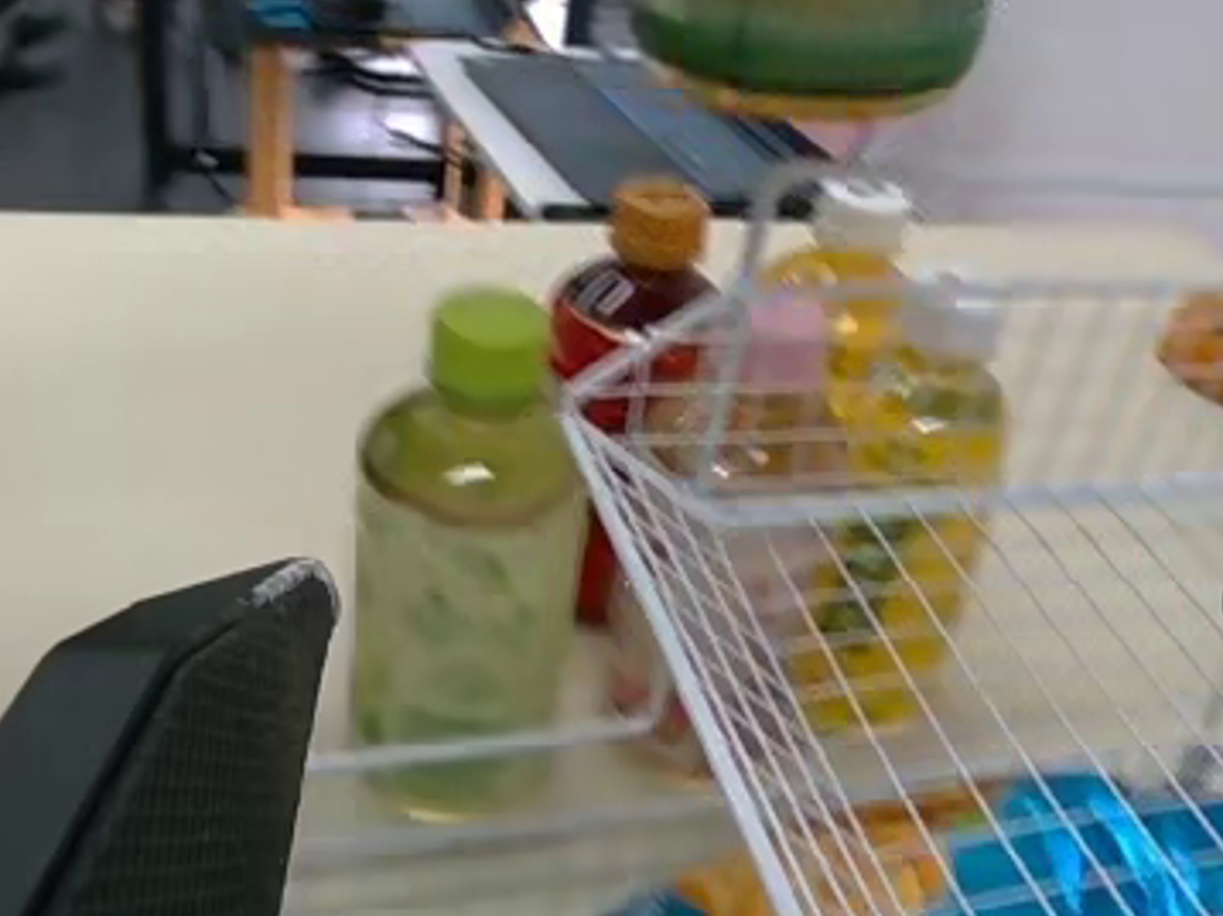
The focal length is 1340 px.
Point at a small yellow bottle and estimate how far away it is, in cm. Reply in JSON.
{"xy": [930, 428], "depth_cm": 39.2}
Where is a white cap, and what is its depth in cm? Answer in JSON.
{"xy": [862, 213], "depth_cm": 42.7}
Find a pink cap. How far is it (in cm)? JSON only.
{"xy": [787, 350], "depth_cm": 35.0}
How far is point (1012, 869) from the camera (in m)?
0.277
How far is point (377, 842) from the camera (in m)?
0.384
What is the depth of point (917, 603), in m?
0.413
